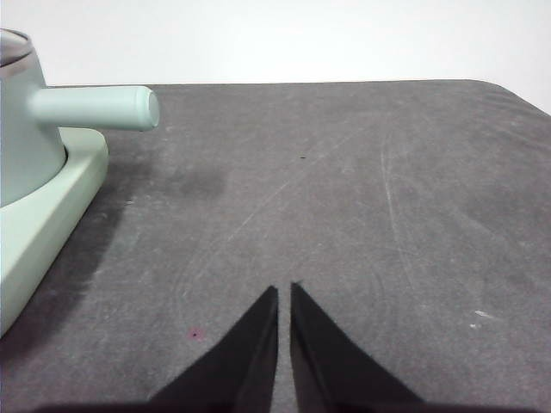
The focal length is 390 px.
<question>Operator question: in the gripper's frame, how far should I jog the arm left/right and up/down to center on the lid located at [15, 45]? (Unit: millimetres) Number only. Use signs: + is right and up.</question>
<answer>[-188, 79]</answer>
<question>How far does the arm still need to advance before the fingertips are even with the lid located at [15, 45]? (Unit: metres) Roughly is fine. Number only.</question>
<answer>0.19</answer>
